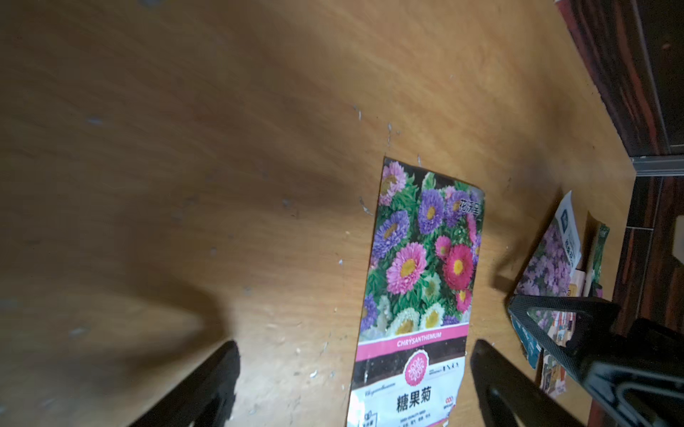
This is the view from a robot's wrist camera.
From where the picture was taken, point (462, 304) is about 20.0 cm away.
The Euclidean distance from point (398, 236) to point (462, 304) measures 9.7 cm.
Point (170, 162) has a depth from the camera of 8.7 cm.
